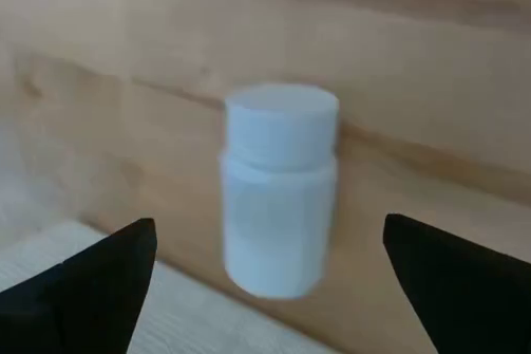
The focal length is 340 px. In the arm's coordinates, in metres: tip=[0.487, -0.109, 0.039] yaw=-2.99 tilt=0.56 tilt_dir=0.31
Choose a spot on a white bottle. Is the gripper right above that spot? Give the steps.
White bottle: at (279, 189)
Where the gripper would land: (267, 227)
Offset right in the picture ~ 0.005 m
Offset up in the picture ~ 0.017 m
Picture right, in the arm's axes = (cos(yaw), sin(yaw)) = (cos(-2.99), sin(-2.99)) = (-0.989, -0.151)
Picture up, in the arm's axes = (-sin(yaw), cos(yaw)) = (0.151, -0.989)
Move = offset right * picture right + offset up * picture up = 0.005 * (-0.989, -0.151) + 0.017 * (0.151, -0.989) = (-0.002, -0.018) m
New position = tip + move = (0.487, -0.109) + (-0.002, -0.018) = (0.485, -0.127) m
Distance to move = sqrt((-0.002)**2 + (-0.018)**2) = 0.018 m
Lined up (within 0.02 m)? 0.018 < 0.02, so yes
